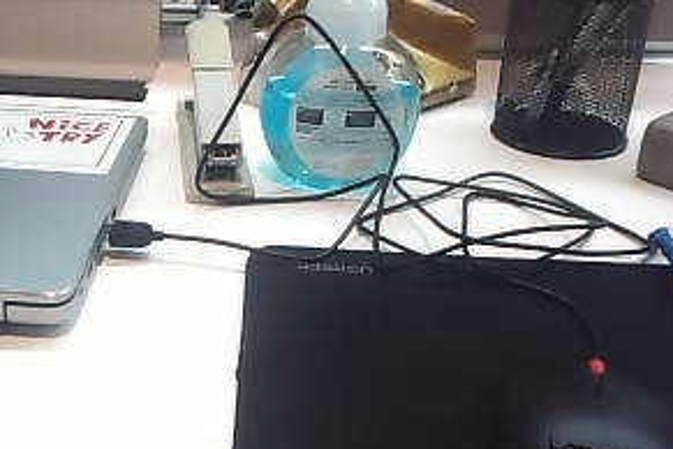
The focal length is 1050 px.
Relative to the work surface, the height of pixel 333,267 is 0.0 cm.
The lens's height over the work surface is 23.4 cm.
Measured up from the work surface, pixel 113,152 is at 2.1 cm.
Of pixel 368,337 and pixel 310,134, pixel 368,337 is lower.
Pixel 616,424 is 3.1 cm above the work surface.
